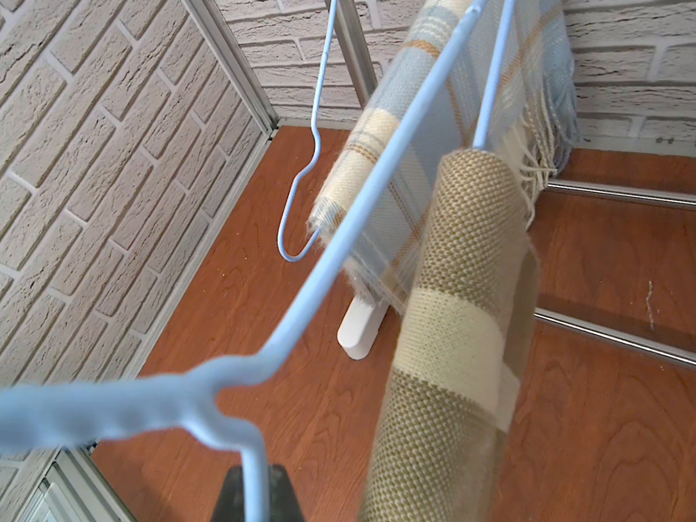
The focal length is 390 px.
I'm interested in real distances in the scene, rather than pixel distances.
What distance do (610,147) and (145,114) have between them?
0.693 m

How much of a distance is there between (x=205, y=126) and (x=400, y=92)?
53.6cm

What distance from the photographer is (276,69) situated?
2.465 ft

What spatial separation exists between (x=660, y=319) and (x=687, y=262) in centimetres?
6.7

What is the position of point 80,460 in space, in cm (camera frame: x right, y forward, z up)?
(-45.4, 57.9, -32.0)

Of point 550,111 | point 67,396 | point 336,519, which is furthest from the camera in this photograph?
point 550,111

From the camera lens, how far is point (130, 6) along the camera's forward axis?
559 millimetres

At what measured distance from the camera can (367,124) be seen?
320 millimetres

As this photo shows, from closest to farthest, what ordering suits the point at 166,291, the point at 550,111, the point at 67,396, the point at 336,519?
1. the point at 67,396
2. the point at 336,519
3. the point at 550,111
4. the point at 166,291

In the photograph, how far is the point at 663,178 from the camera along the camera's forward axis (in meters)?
0.559

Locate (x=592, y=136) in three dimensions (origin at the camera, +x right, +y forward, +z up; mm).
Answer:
(313, 614, 154)

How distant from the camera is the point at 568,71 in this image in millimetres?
493

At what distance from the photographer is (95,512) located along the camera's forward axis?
529 millimetres

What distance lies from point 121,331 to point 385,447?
2.276ft

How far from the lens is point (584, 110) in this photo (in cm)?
59.1

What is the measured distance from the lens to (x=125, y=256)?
64.1 cm

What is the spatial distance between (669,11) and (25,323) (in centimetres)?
86.8

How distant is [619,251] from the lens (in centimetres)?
52.8

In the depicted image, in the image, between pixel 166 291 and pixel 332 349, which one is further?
pixel 166 291

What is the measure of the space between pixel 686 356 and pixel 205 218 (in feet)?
2.351

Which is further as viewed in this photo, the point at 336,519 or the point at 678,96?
the point at 678,96

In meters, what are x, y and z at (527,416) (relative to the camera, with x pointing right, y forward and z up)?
(0.184, 0.472, -0.156)
